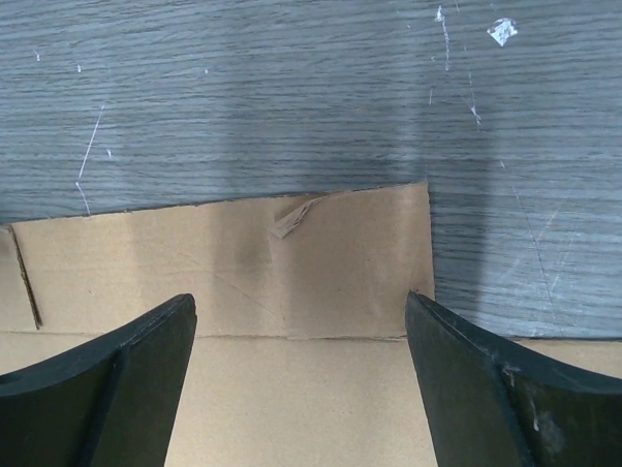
* **the cardboard at pixel (5, 309) fingertip range (centimeters):** 17.0
